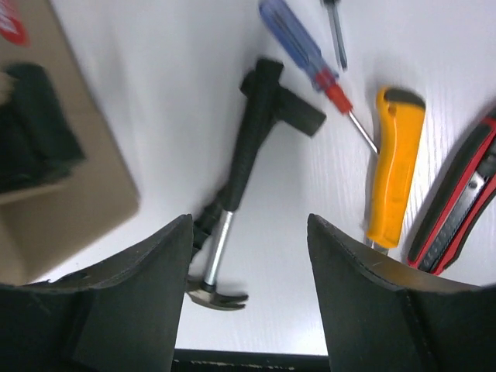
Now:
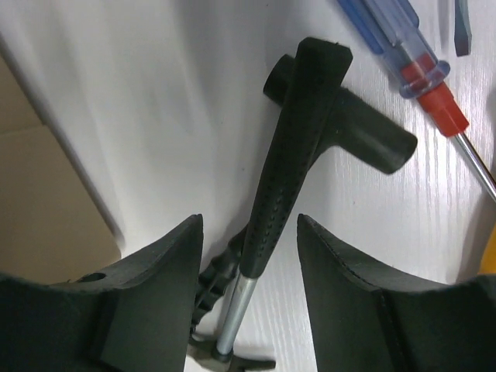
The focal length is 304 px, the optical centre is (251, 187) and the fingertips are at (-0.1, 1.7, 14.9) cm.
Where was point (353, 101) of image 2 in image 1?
[289, 94]
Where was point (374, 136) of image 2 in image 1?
[302, 114]
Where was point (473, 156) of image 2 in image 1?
[358, 124]
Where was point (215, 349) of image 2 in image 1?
[203, 282]
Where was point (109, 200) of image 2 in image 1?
[136, 172]
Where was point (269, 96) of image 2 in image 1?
[242, 92]
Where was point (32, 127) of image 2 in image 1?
[92, 114]
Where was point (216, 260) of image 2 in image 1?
[207, 207]
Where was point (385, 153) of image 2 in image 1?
[308, 124]
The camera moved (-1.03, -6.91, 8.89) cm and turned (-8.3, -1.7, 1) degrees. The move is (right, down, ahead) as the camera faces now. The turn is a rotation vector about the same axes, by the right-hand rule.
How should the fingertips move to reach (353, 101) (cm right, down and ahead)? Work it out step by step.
In image 1: (289, 94)
Lens distortion: small
Corrected for the turn = (289, 94) rotated by (8.3, 1.7, -1) degrees = (299, 42)
Disparity in y = 42 − 101 = -59 px
Pixels from centre = 42 − 187 = -145 px
Depth = (focal length × move down − pixels from centre × move ahead) ÷ disparity = (304 × (-6.91) − (-145) × 8.89) ÷ (-59) = (-2100.64 − (-1289.05)) ÷ (-59) = -811.59 ÷ (-59) = 13.8 cm
Right of the camera = (x − centre x) × depth ÷ focal length = (353 − 251) × 13.8 ÷ 304 = 4.6 cm
Down from the camera = (y − centre y) × depth ÷ focal length = (101 − 187) × 13.8 ÷ 304 = -3.9 cm
From the fingertips = (right, down, depth) − fingertips = (4.6, -3.9, 13.8) − (-0.1, 1.7, 14.9) = (4.7, -5.6, -1.1) cm
Between the fingers? no
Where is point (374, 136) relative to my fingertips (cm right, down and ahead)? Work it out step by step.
In image 1: (302, 114)
Lens distortion: small
Corrected for the turn = (302, 114) rotated by (8.3, 1.7, -1) degrees = (312, 64)
Disparity in y = 64 − 136 = -72 px
Pixels from centre = 64 − 187 = -123 px
Depth = (focal length × move down − pixels from centre × move ahead) ÷ disparity = (304 × (-6.91) − (-123) × 8.89) ÷ (-72) = (-2100.64 − (-1093.47)) ÷ (-72) = -1007.17 ÷ (-72) = 14.0 cm
Right of the camera = (x − centre x) × depth ÷ focal length = (374 − 251) × 14.0 ÷ 304 = 5.7 cm
Down from the camera = (y − centre y) × depth ÷ focal length = (136 − 187) × 14.0 ÷ 304 = -2.3 cm
From the fingertips = (right, down, depth) − fingertips = (5.7, -2.3, 14.0) − (-0.1, 1.7, 14.9) = (5.8, -4.0, -0.9) cm
Between the fingers? no
